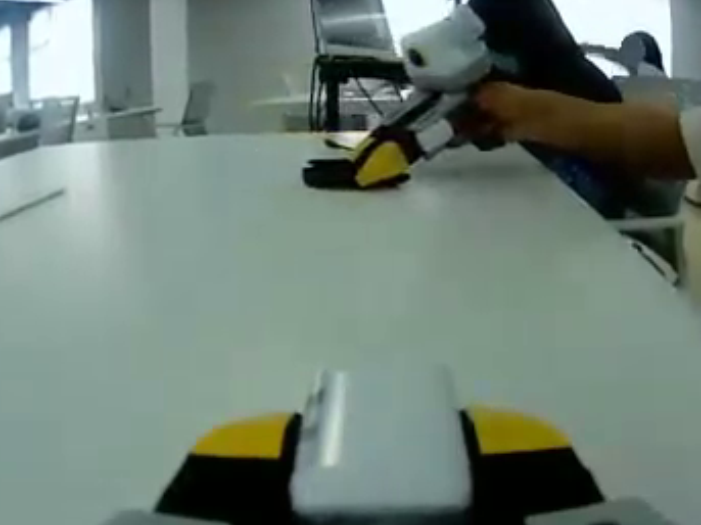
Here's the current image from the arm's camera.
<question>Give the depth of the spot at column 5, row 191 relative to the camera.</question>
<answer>Approximately 47.3 centimetres.</answer>
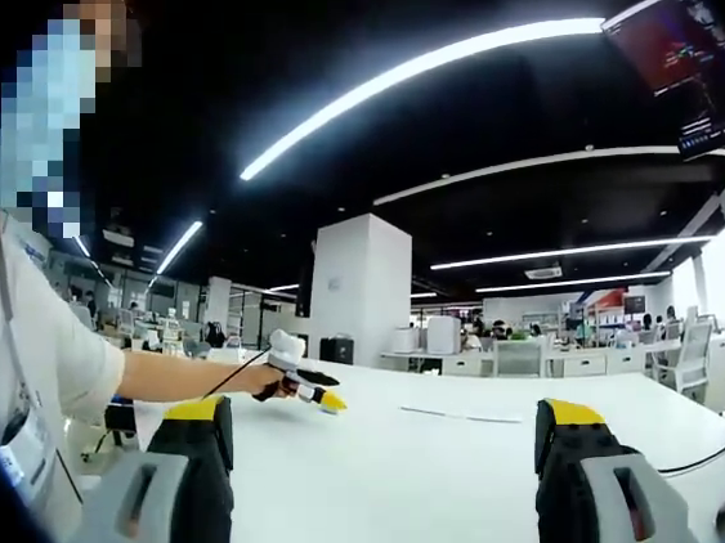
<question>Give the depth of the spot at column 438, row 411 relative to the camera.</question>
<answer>Approximately 56.2 centimetres.</answer>
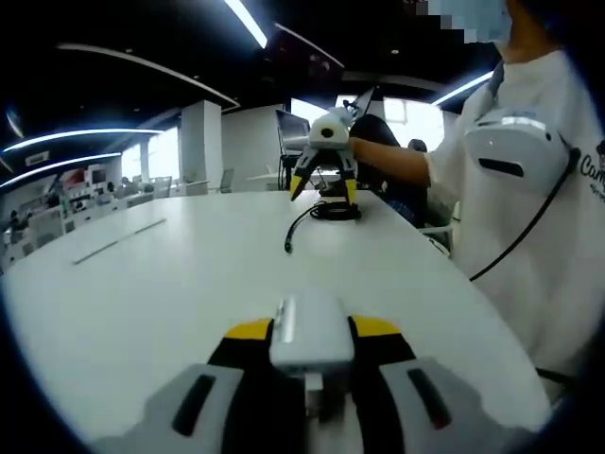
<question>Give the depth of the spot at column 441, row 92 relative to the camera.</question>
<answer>Approximately 304.1 centimetres.</answer>
